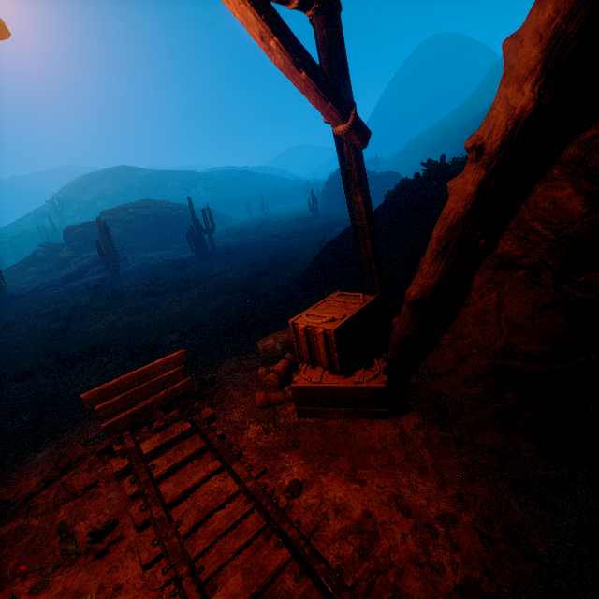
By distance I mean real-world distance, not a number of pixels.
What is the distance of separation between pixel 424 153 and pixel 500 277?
66292 millimetres

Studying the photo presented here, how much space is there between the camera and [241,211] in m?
72.7

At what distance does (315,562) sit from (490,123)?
336cm

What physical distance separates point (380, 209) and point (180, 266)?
1268 centimetres

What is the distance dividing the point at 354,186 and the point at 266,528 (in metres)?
3.48

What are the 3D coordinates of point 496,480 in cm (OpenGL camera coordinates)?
(165, -151, -250)

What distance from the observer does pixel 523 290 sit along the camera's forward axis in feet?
8.41

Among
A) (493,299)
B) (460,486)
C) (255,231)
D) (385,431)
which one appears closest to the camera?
(460,486)

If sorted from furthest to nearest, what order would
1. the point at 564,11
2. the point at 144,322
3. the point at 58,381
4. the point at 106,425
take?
the point at 144,322 > the point at 58,381 > the point at 106,425 > the point at 564,11

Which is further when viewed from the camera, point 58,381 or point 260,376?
point 58,381

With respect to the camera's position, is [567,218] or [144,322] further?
[144,322]

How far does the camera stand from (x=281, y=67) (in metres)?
2.66

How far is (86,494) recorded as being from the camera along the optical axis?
3221 mm

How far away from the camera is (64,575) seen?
2.41m

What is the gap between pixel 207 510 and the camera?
2650mm

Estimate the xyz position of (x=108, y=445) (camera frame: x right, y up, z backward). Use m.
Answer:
(-2.55, -1.95, -3.99)

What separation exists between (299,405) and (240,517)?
49.1 inches

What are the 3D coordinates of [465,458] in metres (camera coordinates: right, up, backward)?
(1.51, -1.44, -2.72)

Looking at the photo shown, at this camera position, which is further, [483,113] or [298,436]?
[483,113]

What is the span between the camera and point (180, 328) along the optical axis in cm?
845

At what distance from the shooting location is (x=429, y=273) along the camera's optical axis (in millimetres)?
2951

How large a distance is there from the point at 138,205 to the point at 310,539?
35.6 metres

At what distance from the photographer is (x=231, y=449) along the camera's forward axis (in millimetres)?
3248
